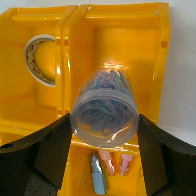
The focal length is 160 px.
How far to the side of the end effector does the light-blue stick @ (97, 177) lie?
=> 0.018 m to the left
